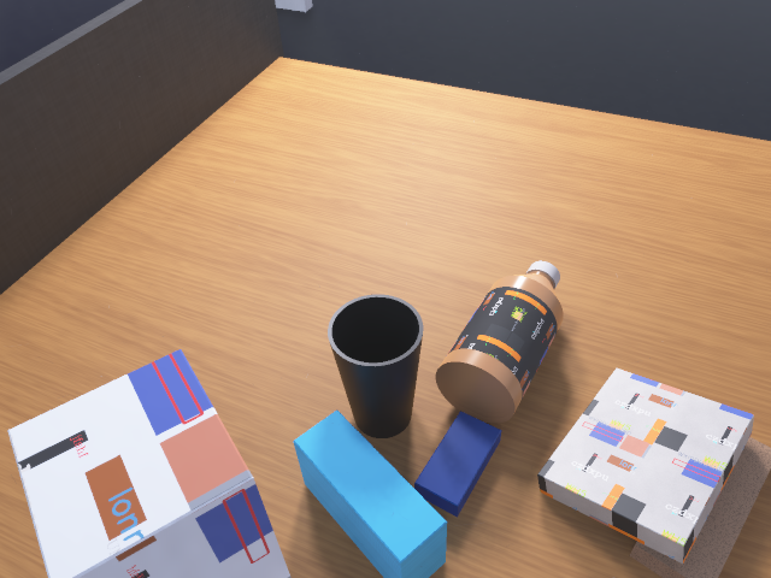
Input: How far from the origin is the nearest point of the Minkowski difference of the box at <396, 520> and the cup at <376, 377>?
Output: 1.9 centimeters
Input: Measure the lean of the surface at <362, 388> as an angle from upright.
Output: 6°
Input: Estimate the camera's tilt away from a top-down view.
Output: 45°
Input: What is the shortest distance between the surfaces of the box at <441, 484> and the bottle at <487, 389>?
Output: 0.9 centimeters
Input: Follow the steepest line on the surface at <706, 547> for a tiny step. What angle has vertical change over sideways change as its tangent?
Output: 0°
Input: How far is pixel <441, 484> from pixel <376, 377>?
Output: 9.9 centimeters
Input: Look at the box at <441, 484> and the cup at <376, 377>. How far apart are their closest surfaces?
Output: 3.4 centimeters
